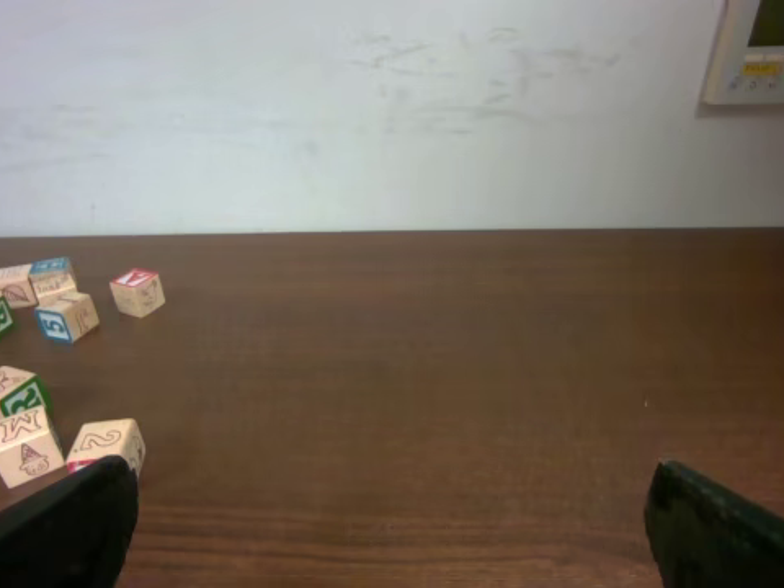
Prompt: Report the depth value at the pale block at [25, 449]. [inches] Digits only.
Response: 12.0

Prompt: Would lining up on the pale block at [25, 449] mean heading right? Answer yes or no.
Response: No

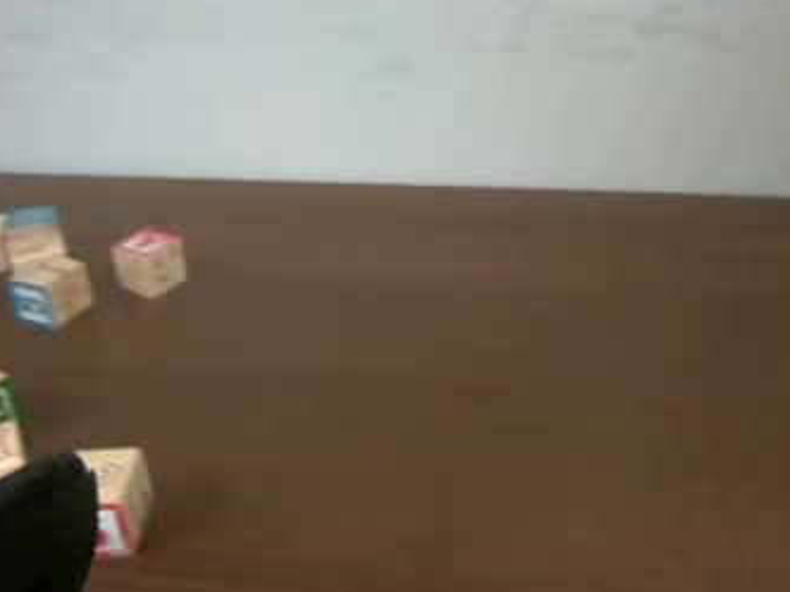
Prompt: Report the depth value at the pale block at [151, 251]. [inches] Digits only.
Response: 19.1

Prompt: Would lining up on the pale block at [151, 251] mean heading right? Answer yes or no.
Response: No

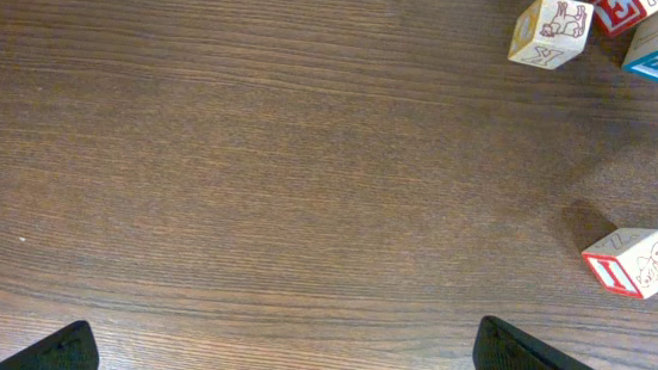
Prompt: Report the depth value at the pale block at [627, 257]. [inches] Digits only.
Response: 9.0

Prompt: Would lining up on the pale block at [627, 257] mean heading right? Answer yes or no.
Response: Yes

